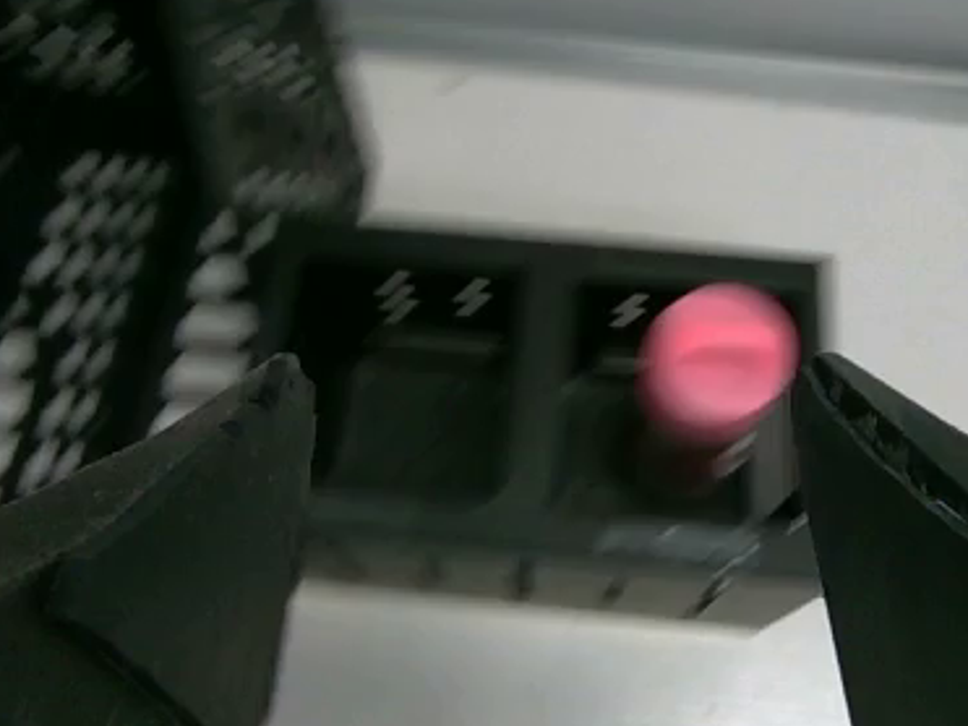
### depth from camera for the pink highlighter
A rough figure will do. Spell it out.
Thirty centimetres

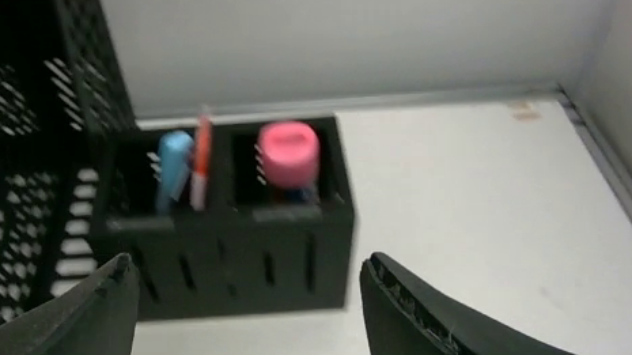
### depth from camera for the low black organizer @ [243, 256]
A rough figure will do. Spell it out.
Thirty-eight centimetres

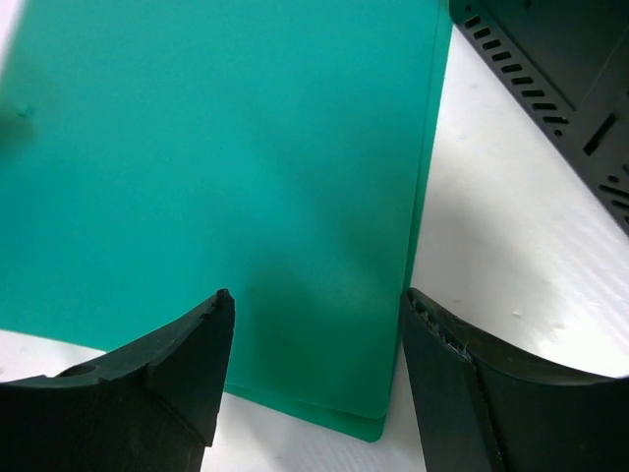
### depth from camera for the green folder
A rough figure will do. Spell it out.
Nineteen centimetres

